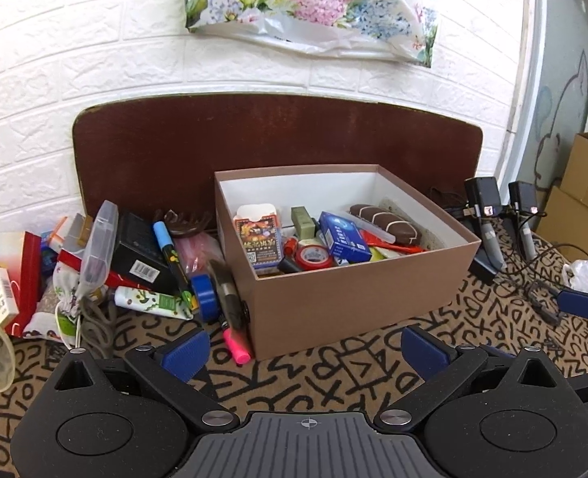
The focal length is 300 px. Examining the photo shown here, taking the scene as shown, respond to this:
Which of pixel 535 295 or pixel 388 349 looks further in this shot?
pixel 535 295

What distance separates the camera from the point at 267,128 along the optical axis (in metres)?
0.46

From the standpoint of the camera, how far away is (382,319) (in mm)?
355

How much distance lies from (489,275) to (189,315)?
1.610 feet

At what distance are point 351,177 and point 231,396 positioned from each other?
423 mm

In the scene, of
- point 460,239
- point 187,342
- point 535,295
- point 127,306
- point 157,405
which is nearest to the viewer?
point 157,405

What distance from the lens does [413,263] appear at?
1.017 ft

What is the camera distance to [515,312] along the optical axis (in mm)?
394

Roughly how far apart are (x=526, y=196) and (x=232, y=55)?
0.67m

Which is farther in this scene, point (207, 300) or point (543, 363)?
point (207, 300)

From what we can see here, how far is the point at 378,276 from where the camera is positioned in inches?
11.82

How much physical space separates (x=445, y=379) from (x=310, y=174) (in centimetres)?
47.0

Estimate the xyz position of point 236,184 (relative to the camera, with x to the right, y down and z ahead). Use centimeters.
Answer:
(-9.2, -8.7, 47.3)

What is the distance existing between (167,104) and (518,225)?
73.8 centimetres

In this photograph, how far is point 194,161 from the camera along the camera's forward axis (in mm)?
435

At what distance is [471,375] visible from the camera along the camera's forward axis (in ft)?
0.23

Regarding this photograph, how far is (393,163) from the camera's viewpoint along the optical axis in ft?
1.91

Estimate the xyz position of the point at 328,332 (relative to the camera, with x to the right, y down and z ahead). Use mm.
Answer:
(38, 105, 328)

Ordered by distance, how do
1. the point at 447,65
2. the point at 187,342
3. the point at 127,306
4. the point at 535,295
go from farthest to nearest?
the point at 447,65
the point at 535,295
the point at 127,306
the point at 187,342

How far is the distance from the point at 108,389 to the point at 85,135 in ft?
1.40

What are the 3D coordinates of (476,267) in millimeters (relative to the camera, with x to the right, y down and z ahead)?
(328, 48, 472)

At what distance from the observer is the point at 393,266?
299 millimetres

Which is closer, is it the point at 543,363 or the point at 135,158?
the point at 543,363
